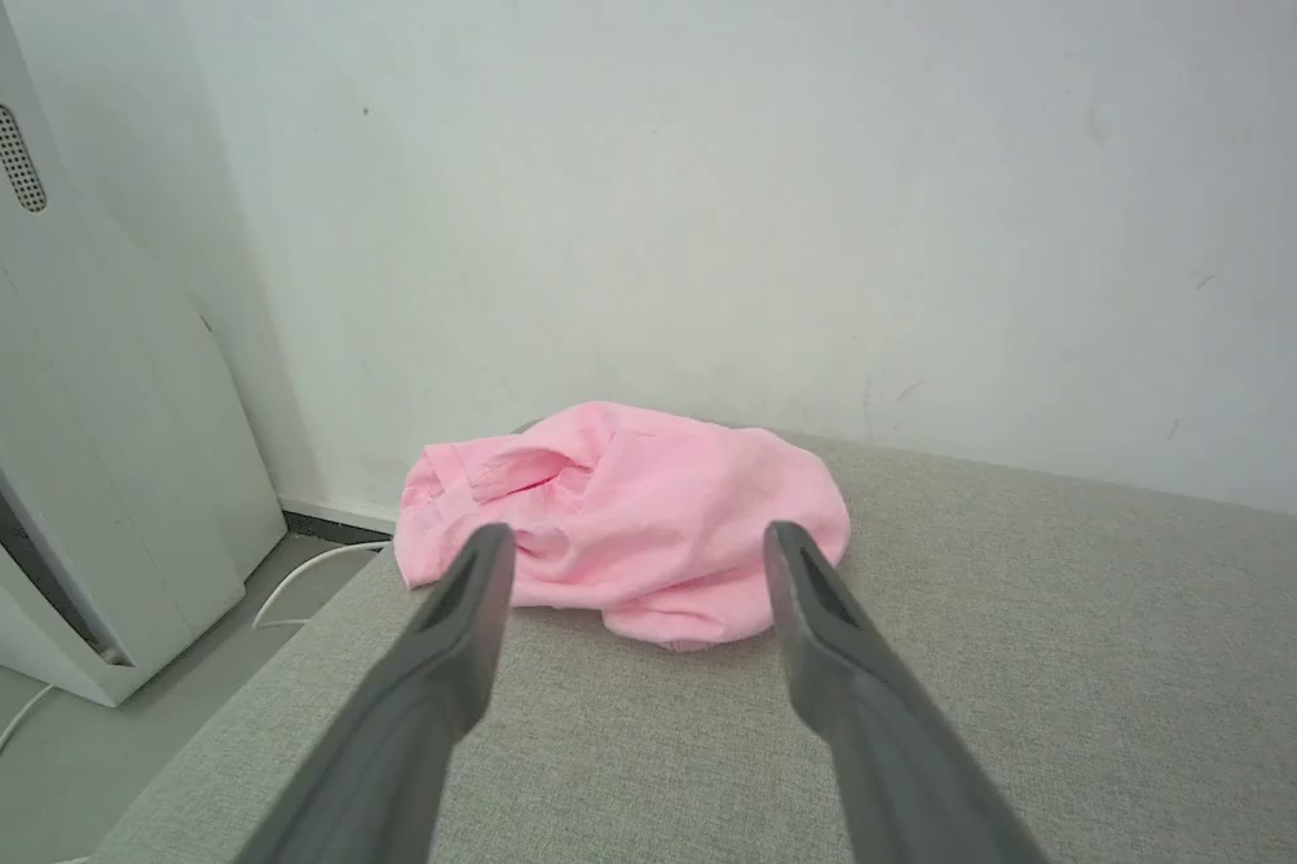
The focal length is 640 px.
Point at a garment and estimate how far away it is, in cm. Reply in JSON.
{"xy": [640, 493], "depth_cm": 29.1}
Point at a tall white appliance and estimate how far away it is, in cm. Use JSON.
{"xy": [60, 512], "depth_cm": 60.3}
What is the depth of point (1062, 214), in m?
0.497
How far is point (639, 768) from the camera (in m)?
0.247
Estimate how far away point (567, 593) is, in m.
0.281
